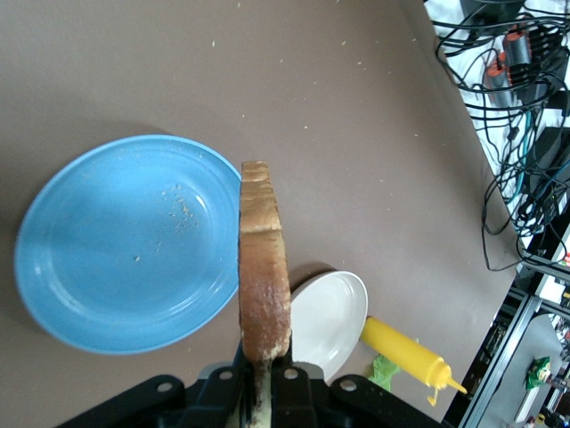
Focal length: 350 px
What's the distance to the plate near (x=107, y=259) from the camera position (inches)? 11.6 in.
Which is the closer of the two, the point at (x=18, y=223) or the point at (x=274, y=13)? The point at (x=18, y=223).
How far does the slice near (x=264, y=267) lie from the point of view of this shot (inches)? 4.9 in.
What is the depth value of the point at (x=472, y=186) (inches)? 29.6 in.
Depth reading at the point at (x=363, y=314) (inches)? 22.3 in.
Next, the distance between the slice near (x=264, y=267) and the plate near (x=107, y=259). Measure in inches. 8.8 in.
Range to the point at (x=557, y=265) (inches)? 44.5 in.
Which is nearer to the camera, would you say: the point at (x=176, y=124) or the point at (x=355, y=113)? The point at (x=176, y=124).
